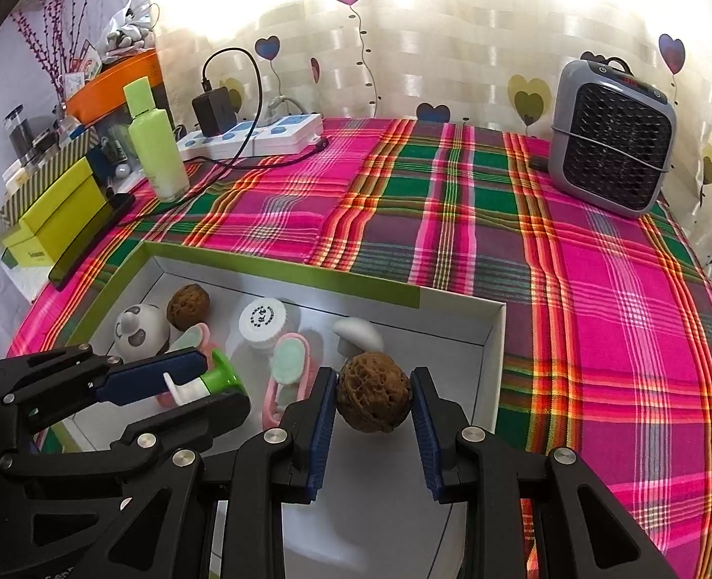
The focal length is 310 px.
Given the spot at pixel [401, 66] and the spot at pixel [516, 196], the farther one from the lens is the spot at pixel [401, 66].
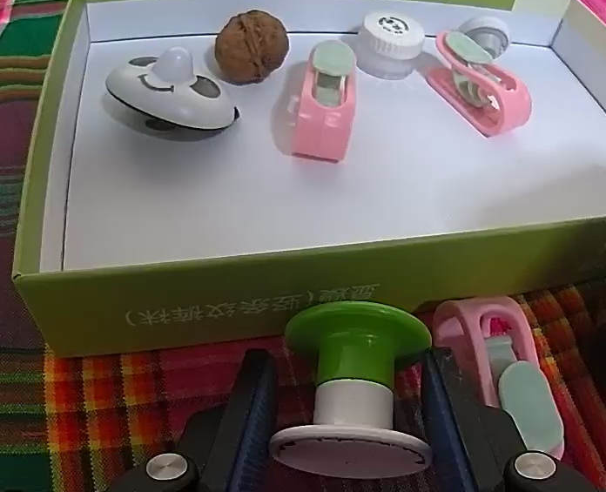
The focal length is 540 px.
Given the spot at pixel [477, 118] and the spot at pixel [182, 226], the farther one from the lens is the spot at pixel [477, 118].
